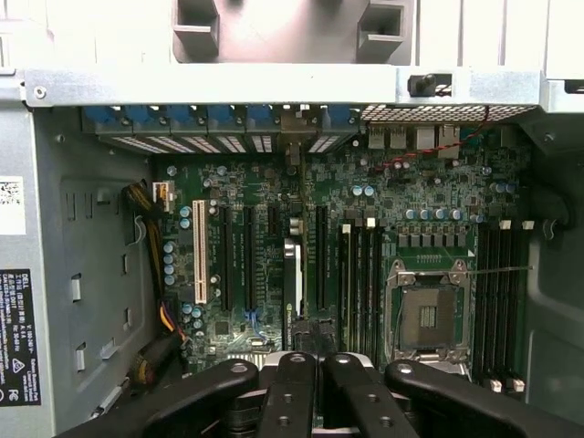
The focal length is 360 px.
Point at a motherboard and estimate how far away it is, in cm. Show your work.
Pixel: (345, 248)
Endpoints: (165, 256), (519, 249)
Span in the image = √((519 − 165)² + (256 − 249)²) = 354 px
Physical span ≈ 30.8 cm
Depth = focal length × physical span / span in the image = 360 × 30.8 / 354 = 31.3 cm
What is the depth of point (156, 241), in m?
0.293
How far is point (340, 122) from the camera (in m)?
0.196
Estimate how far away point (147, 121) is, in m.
0.190
